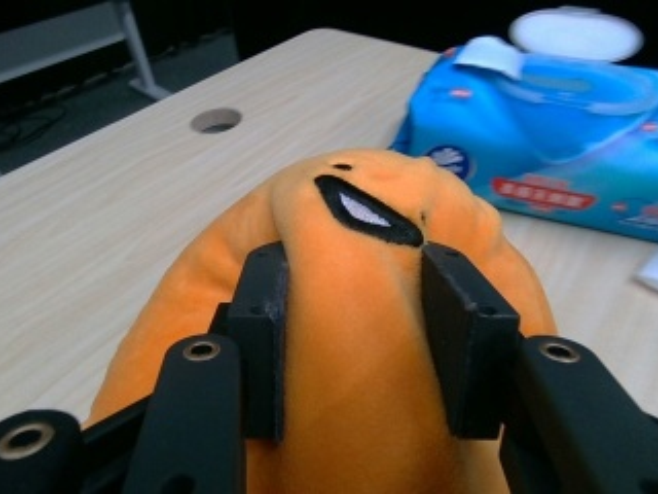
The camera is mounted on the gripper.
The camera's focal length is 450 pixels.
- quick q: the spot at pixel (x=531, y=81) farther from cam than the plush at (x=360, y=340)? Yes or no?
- Yes.
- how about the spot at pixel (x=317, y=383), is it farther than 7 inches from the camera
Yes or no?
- No.
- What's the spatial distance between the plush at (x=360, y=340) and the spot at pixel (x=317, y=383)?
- About 1.2 centimeters.
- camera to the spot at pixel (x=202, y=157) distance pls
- 38.2 centimeters, roughly.
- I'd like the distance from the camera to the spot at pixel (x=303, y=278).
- It's roughly 9.4 centimeters from the lens.
